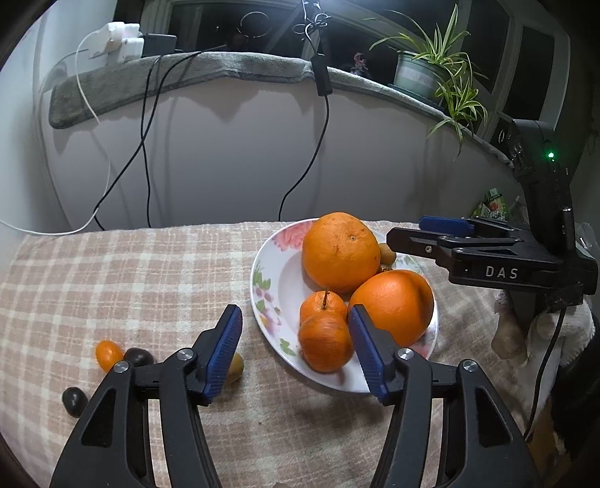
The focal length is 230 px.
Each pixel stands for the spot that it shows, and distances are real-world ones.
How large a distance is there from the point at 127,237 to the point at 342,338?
0.240m

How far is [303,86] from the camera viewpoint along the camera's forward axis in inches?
11.28

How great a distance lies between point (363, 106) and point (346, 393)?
0.408m

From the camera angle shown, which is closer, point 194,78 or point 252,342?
point 252,342

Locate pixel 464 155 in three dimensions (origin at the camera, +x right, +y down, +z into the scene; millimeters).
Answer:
(453, -253, 460)

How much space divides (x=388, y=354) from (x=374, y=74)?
119.4 centimetres

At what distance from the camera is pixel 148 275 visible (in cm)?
18.7

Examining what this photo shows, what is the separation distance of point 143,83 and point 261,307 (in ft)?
1.091

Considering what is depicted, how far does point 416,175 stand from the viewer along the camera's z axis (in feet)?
1.567

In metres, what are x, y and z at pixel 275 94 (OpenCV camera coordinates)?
(-0.030, -0.232, 0.287)

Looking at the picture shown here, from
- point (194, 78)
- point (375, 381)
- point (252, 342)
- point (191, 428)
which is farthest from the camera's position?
point (194, 78)

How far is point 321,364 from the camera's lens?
0.427 ft

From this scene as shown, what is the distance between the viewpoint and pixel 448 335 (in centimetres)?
20.2

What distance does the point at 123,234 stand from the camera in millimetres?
210

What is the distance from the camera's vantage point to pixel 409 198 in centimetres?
53.2

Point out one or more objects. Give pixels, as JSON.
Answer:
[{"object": "green packet", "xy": [494, 205]}]

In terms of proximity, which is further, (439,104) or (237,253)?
(439,104)

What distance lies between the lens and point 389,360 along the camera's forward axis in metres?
0.070
